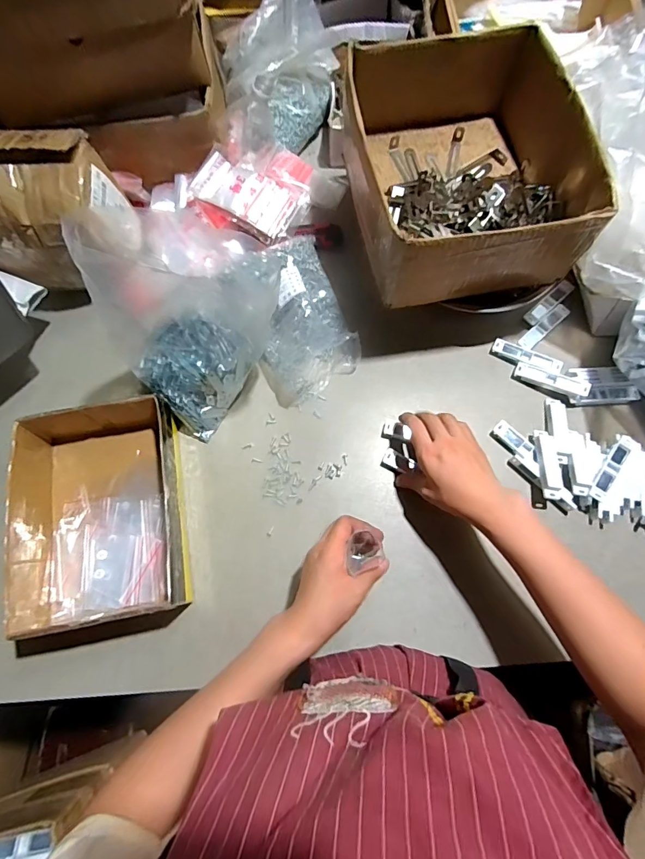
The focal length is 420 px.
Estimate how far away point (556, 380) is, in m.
0.579
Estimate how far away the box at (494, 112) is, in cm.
53.7
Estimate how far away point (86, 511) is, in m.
0.473
